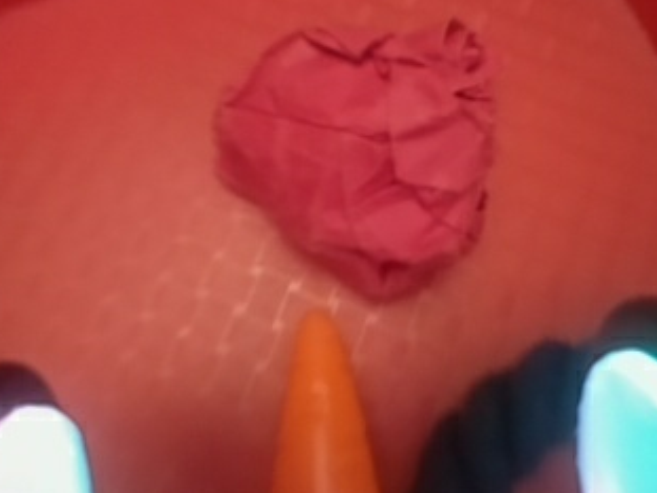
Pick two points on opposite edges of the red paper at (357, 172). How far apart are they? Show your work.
True size ≈ 4.8 cm
Edge pixels: (347, 33), (366, 297)
Size in pixels = √((366 − 347)² + (297 − 33)²) = 265 px
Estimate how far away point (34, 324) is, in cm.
13.6
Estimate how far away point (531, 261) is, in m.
0.143
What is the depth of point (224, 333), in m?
0.137
